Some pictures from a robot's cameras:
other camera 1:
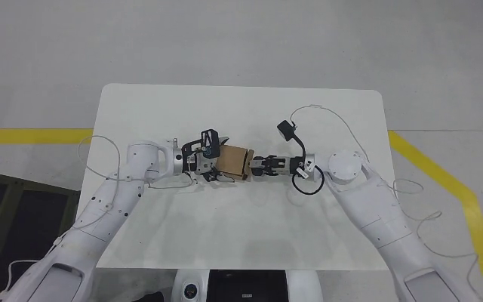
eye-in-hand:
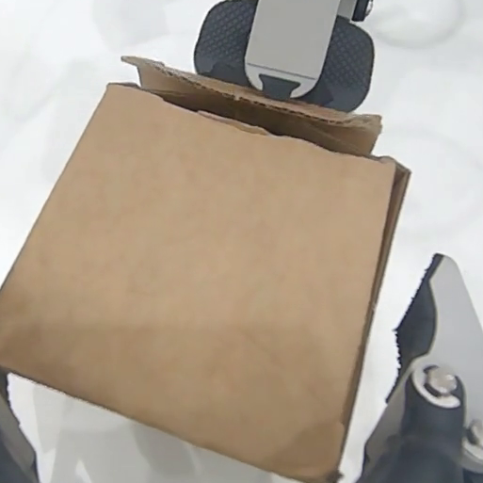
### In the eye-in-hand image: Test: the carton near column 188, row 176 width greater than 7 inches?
No

